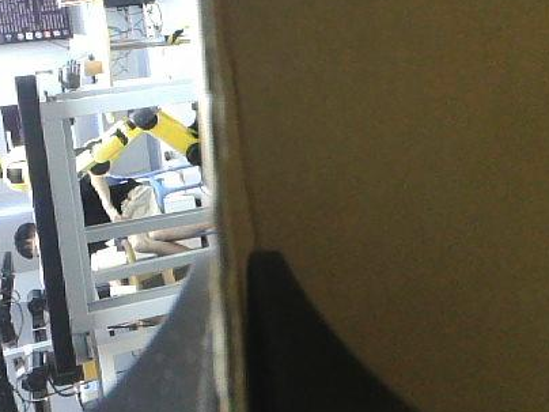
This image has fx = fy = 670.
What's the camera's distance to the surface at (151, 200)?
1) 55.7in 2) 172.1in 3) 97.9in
2)
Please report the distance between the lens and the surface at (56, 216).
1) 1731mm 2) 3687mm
1)
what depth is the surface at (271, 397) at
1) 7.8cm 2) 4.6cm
1)
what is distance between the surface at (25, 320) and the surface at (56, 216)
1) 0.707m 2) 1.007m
1)
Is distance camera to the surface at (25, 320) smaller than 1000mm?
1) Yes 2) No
2)
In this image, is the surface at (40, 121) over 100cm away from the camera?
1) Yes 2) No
1)
